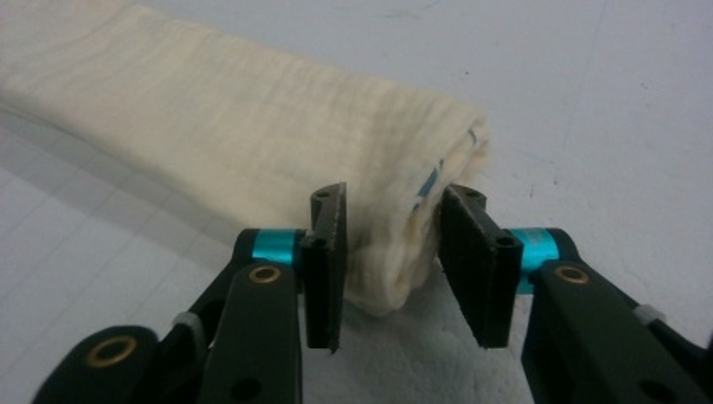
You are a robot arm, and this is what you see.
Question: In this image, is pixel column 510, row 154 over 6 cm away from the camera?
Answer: Yep

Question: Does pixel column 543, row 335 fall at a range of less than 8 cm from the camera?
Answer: Yep

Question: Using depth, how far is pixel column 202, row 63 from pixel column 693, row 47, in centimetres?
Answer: Approximately 20.8 cm

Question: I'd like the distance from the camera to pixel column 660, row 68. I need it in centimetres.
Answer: Approximately 15.2 cm

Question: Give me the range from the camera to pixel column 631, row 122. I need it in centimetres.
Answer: Approximately 13.8 cm

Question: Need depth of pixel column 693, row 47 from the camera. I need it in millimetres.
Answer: Approximately 158 mm

